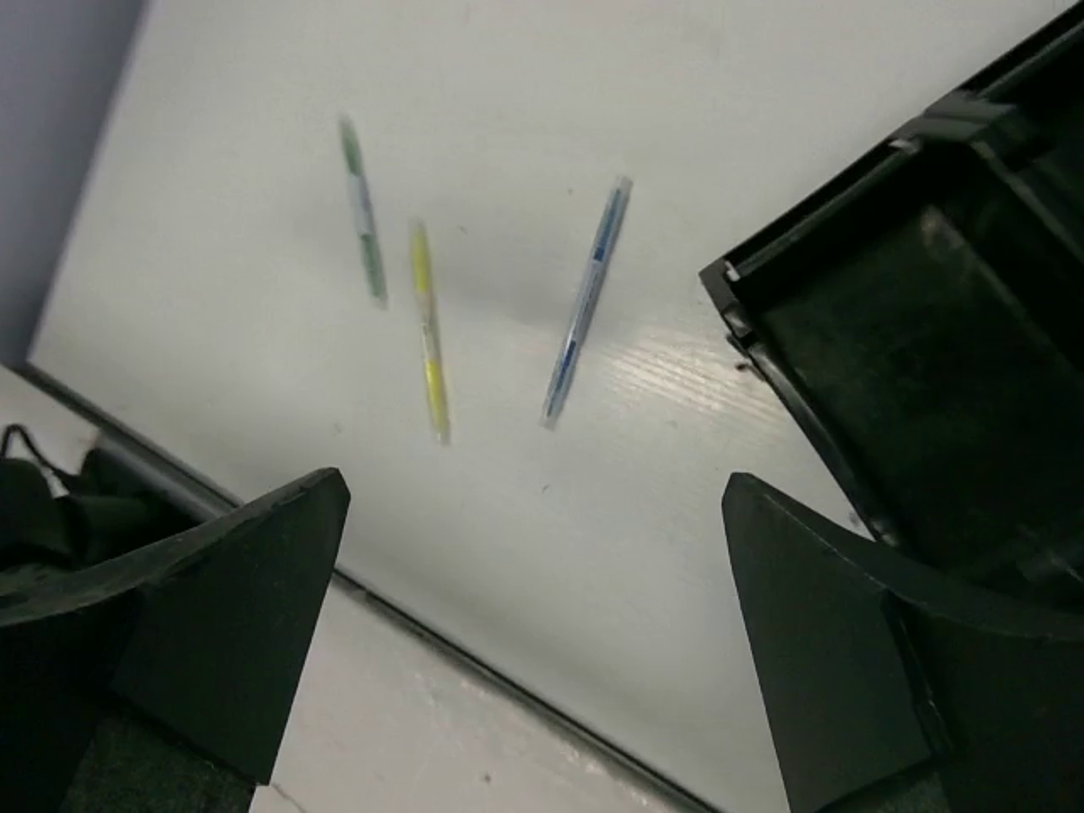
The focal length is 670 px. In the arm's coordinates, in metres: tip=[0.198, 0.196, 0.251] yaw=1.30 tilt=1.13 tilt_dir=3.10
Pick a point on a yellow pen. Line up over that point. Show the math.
Yellow pen: at (419, 246)
Going straight down, the gripper lands at: (739, 516)
Error right in the image ~ -0.200 m
Error up in the image ~ 0.183 m
Image right, in the arm's axes = (cos(yaw), sin(yaw)) = (cos(1.30), sin(1.30)) = (0.267, 0.964)
Image up, in the arm's axes = (-sin(yaw), cos(yaw)) = (-0.964, 0.267)
Move = error right * image right + error up * image up = -0.200 * (0.267, 0.964) + 0.183 * (-0.964, 0.267) = (-0.230, -0.144) m
New position = tip + move = (0.198, 0.196) + (-0.230, -0.144) = (-0.032, 0.052) m
Length of the move = sqrt((-0.230)**2 + (-0.144)**2) = 0.271 m
Lined up before the move (within 0.02 m)? 0.271 >= 0.02, so no
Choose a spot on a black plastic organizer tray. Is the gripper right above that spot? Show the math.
Black plastic organizer tray: at (908, 309)
Going straight down, the gripper lands at: (739, 516)
Error right in the image ~ 0.087 m
Error up in the image ~ 0.098 m
Image right, in the arm's axes = (cos(yaw), sin(yaw)) = (cos(1.30), sin(1.30)) = (0.267, 0.964)
Image up, in the arm's axes = (-sin(yaw), cos(yaw)) = (-0.964, 0.267)
Move = error right * image right + error up * image up = 0.087 * (0.267, 0.964) + 0.098 * (-0.964, 0.267) = (-0.071, 0.110) m
New position = tip + move = (0.198, 0.196) + (-0.071, 0.110) = (0.127, 0.306) m
Length of the move = sqrt((-0.071)**2 + 0.110**2) = 0.131 m
Lined up (within 0.02 m)? 0.131 >= 0.02, so no
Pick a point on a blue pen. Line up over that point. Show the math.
Blue pen: at (619, 199)
Going straight down, the gripper lands at: (739, 516)
Error right in the image ~ -0.058 m
Error up in the image ~ 0.185 m
Image right, in the arm's axes = (cos(yaw), sin(yaw)) = (cos(1.30), sin(1.30)) = (0.267, 0.964)
Image up, in the arm's axes = (-sin(yaw), cos(yaw)) = (-0.964, 0.267)
Move = error right * image right + error up * image up = -0.058 * (0.267, 0.964) + 0.185 * (-0.964, 0.267) = (-0.194, -0.007) m
New position = tip + move = (0.198, 0.196) + (-0.194, -0.007) = (0.004, 0.189) m
Length of the move = sqrt((-0.194)**2 + (-0.007)**2) = 0.194 m
Lined up before the move (within 0.02 m)? 0.194 >= 0.02, so no
